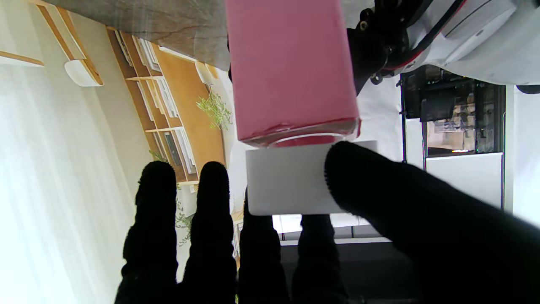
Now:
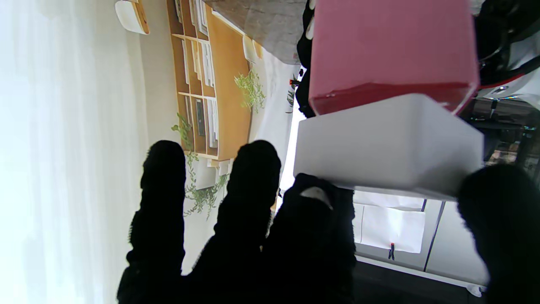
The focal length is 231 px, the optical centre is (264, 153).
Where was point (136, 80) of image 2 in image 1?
[102, 129]
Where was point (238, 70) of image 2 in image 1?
[198, 95]
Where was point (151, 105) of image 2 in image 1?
[122, 149]
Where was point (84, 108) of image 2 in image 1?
[58, 169]
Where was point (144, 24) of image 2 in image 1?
[96, 77]
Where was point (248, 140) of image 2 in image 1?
[224, 157]
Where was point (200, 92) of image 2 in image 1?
[166, 125]
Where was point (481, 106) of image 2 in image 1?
[432, 70]
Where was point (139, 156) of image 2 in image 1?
[122, 199]
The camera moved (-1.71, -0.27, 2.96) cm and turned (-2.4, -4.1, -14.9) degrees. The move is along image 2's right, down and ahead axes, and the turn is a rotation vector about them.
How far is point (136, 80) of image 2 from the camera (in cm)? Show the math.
Same point in image 1: (102, 129)
Lens distortion: small
With the camera's turn undone = (102, 129) rotated by (2.4, 4.1, 14.9) degrees = (136, 83)
Disparity in y = 83 − 80 = 3 px, too small to triangulate
Depth by eye ≈ 35.7 cm
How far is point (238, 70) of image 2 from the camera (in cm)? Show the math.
Same point in image 1: (198, 95)
Lens distortion: small
With the camera's turn undone = (198, 95) rotated by (2.4, 4.1, 14.9) degrees = (233, 73)
Disparity in x = 233 − 238 = -5 px, too small to triangulate
Depth by eye ≈ 61.4 cm
